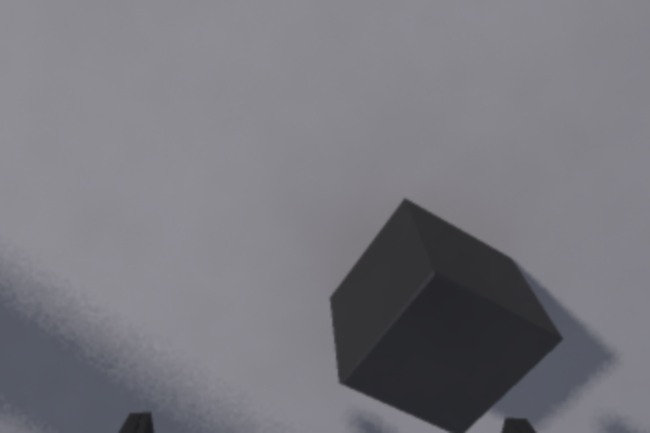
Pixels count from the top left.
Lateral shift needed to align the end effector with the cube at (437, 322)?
3.1 centimetres to the right
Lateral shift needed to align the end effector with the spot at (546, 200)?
7.5 centimetres to the right
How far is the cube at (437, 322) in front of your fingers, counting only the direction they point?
2.0 centimetres
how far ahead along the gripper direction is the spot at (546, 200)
6.7 centimetres
